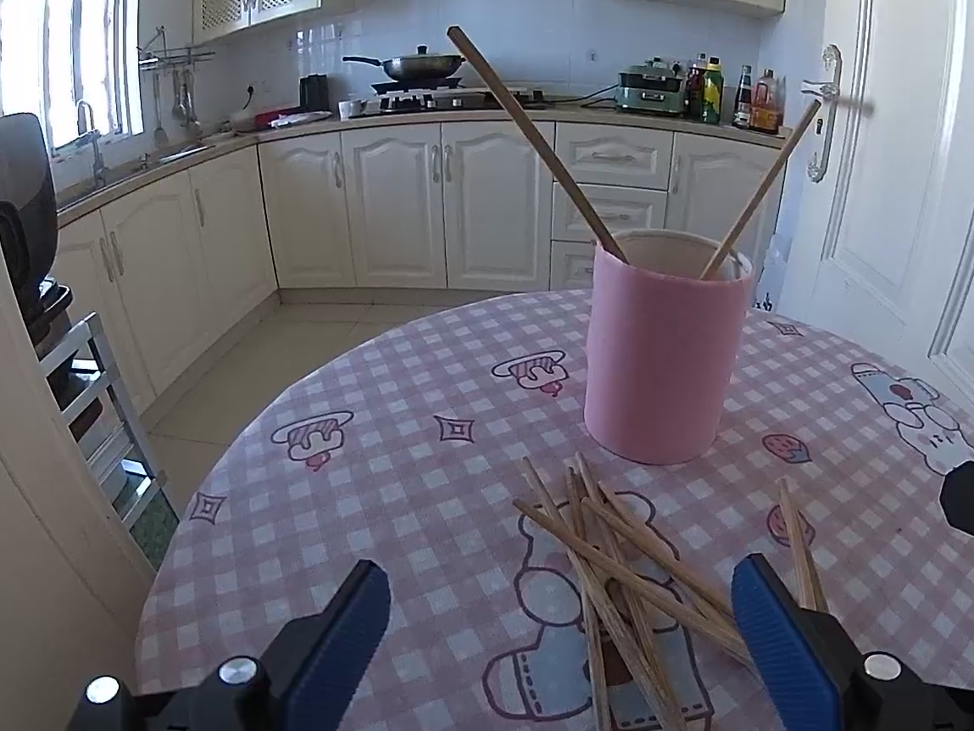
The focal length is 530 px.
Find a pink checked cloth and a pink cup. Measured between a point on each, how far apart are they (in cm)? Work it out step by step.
Pink checked cloth: at (386, 495), depth: about 25.5 cm
Pink cup: at (665, 350), depth: about 24.1 cm
Difference across the image: about 15.5 cm
Depth difference = 25.5 - 24.1 = 1.4 cm
Total distance = sqrt(difference across the image^2 + depth difference^2) = sqrt(15.5^2 + 1.4^2) = 15.6 cm
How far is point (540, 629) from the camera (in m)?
0.200
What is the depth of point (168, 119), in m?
1.544
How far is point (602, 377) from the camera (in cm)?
27.3
